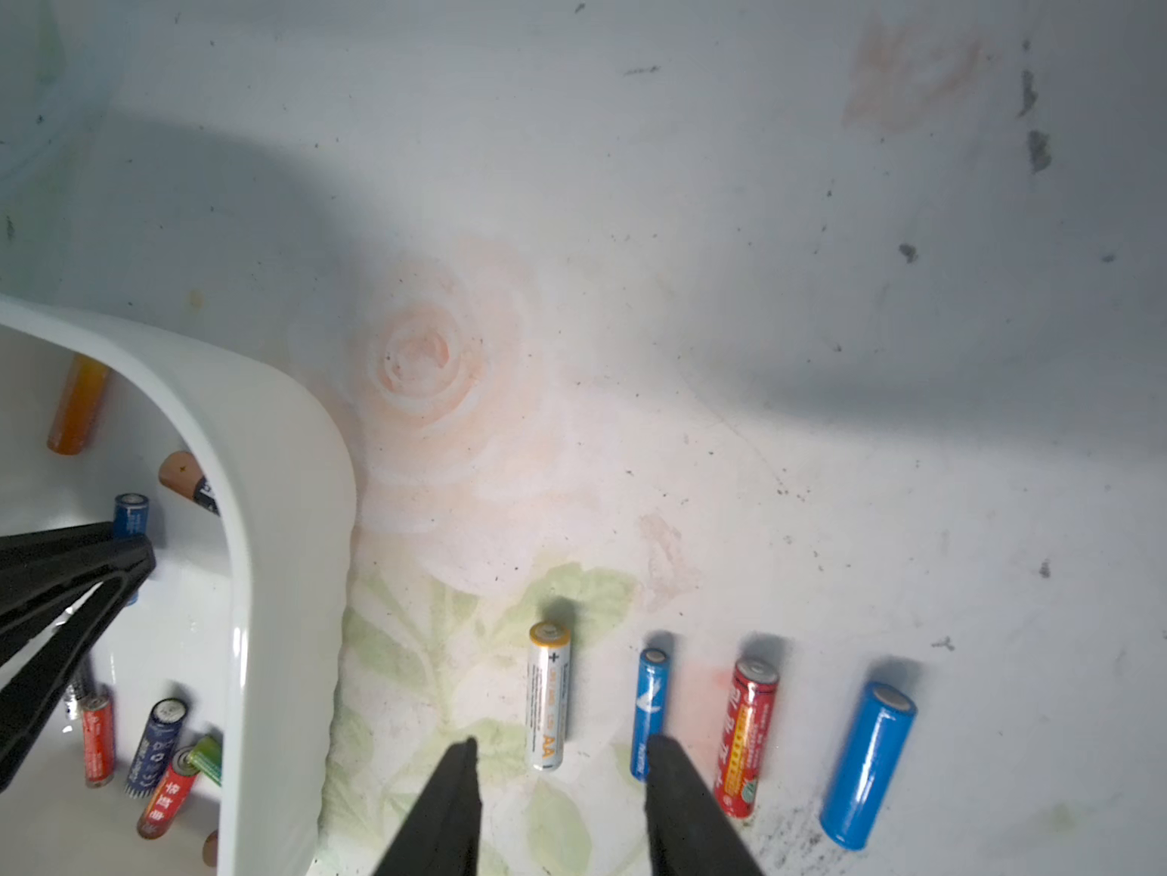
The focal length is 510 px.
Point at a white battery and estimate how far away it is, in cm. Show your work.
Pixel: (550, 641)
Edge pixels: (544, 769), (551, 623)
Apparent size = √((551 - 544)² + (769 - 623)²) = 146 px
Physical size ≈ 5.0 cm
Depth = focal length × physical size / apparent size = 510 × 5.0 / 146 = 17.5 cm
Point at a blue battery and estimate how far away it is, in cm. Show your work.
Pixel: (887, 710)
Edge pixels: (837, 842), (894, 688)
Apparent size = √((894 - 837)² + (842 - 688)²) = 164 px
Physical size ≈ 5.2 cm
Depth = focal length × physical size / apparent size = 510 × 5.2 / 164 = 16.2 cm
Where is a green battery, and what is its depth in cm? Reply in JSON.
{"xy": [207, 748], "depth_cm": 22.2}
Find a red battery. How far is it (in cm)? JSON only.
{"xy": [756, 678], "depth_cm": 16.0}
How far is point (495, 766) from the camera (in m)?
0.201
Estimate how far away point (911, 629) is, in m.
0.156
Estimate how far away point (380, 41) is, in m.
0.154
